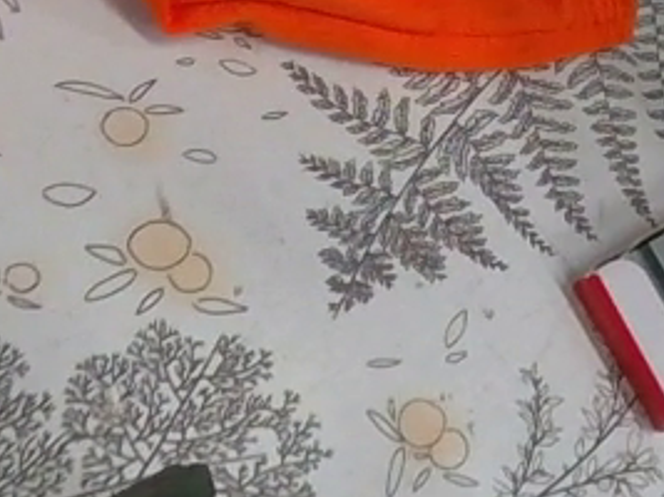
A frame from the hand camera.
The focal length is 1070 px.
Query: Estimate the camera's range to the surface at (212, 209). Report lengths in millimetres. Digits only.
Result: 214
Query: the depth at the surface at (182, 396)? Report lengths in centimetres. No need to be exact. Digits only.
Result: 20
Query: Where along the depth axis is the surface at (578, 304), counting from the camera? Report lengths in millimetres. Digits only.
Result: 231
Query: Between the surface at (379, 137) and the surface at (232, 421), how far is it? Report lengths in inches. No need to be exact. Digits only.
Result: 3
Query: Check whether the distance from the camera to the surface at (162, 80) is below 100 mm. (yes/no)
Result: No.
